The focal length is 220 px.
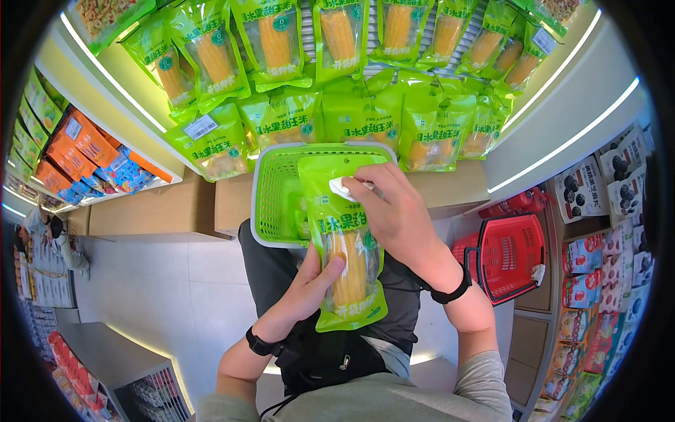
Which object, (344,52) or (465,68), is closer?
(344,52)

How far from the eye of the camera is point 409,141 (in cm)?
56.8

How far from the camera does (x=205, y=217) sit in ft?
2.626

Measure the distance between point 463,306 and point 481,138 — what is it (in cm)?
59.1

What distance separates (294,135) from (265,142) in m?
0.097

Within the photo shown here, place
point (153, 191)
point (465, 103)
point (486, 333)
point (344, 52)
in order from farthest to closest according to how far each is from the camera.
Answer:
point (153, 191) → point (465, 103) → point (344, 52) → point (486, 333)

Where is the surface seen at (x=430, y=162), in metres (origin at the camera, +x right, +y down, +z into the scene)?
(0.304, -0.128, 0.616)

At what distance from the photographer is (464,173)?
766 mm

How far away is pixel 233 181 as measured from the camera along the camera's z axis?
30.66 inches

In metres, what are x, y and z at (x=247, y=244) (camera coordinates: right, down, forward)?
(-0.245, 0.118, 0.582)

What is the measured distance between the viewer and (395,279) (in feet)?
1.560

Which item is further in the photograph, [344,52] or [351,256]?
[344,52]

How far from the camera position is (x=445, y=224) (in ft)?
3.784

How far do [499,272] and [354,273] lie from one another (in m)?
1.248

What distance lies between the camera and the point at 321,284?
26.6 centimetres

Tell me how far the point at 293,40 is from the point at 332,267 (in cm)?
39.6

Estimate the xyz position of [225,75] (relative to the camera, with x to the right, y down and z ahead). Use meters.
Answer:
(-0.212, -0.254, 0.338)

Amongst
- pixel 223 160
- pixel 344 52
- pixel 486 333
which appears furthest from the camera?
pixel 223 160

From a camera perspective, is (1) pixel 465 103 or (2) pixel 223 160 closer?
(1) pixel 465 103

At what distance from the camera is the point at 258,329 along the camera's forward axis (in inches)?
11.33

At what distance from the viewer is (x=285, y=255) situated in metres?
0.543

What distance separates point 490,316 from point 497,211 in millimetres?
1034

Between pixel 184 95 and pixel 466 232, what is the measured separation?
5.126 feet
